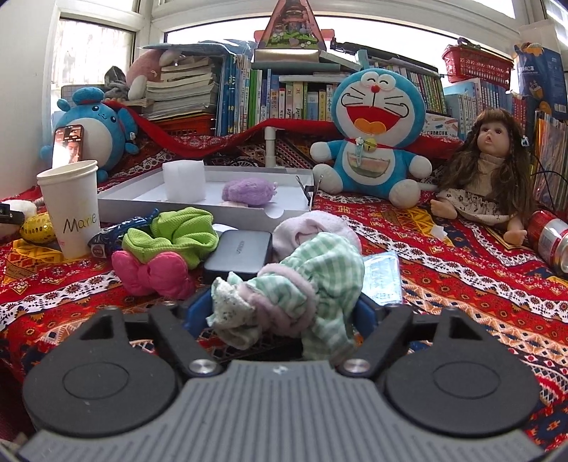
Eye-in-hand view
For point (307, 332) versus point (254, 225), closer to the camera is point (307, 332).
The camera sees point (273, 51) at a depth of 563 millimetres.
Point (465, 224) sits 350 millimetres from the camera.
